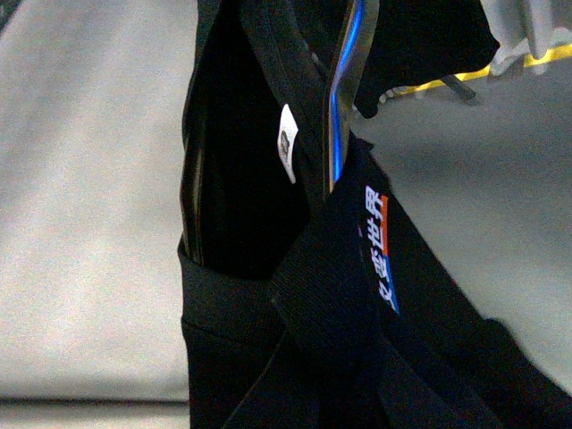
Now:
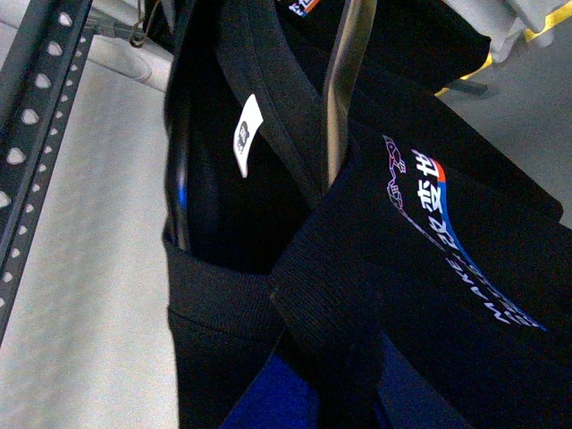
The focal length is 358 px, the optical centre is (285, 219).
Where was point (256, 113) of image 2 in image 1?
moved
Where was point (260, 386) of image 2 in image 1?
on the gripper
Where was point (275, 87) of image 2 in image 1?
moved
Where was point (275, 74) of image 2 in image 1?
moved
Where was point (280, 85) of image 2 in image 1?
moved
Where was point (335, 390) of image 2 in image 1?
on the gripper
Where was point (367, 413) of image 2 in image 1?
on the gripper
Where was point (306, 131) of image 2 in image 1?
moved
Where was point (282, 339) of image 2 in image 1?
on the gripper
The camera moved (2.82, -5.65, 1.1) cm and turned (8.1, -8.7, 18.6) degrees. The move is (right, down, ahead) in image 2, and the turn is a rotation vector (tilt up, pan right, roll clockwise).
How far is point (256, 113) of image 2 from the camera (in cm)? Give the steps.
Same point in image 1: it moved, so can't triangulate
Estimated depth ~ 13.8 cm
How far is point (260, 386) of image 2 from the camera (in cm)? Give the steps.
Same point in image 1: it moves with the camera, so can't triangulate
Estimated depth ~ 6.1 cm
